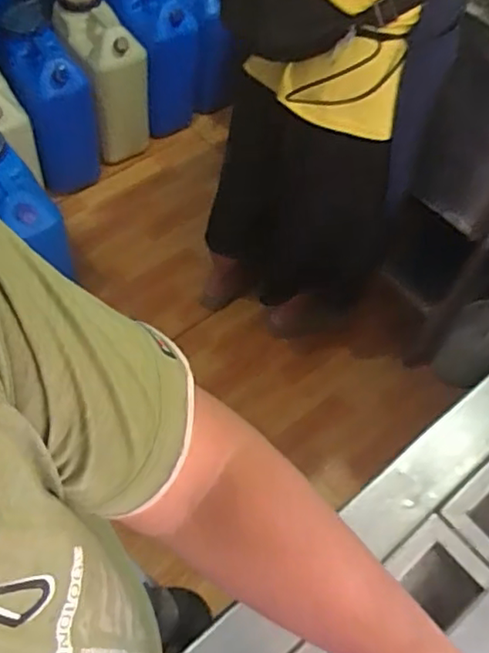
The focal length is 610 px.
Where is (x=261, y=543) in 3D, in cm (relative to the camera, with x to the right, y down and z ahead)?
(0.9, 12.7, 36.2)

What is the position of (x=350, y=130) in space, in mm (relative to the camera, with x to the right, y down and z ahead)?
(172, -323, 1032)

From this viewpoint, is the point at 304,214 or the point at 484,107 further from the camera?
the point at 304,214

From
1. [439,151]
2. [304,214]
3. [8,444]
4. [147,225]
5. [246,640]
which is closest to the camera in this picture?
[8,444]

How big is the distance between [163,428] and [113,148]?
174.3 cm

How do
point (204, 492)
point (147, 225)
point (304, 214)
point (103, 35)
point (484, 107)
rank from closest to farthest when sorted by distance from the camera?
point (204, 492) → point (484, 107) → point (304, 214) → point (103, 35) → point (147, 225)

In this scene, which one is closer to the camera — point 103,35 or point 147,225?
point 103,35

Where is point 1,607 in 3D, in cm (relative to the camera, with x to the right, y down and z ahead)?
(-9.9, 11.3, 24.1)

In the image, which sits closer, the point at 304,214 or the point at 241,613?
the point at 241,613

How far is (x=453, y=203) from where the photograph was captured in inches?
50.82

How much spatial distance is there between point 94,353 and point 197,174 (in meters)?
1.737

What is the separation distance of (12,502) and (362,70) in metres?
0.864

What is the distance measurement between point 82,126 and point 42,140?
0.481ft

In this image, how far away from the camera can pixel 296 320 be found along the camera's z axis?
64.05 inches

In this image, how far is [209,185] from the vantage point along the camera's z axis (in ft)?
6.296

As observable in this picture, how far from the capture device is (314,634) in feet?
1.257

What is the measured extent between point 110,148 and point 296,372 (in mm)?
909

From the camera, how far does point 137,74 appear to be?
174.8cm

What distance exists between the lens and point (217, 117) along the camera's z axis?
81.68 inches

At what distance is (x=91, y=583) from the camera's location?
0.323 meters

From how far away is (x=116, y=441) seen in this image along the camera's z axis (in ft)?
0.944

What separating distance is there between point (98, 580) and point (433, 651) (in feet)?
0.674

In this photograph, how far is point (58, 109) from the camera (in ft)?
5.241
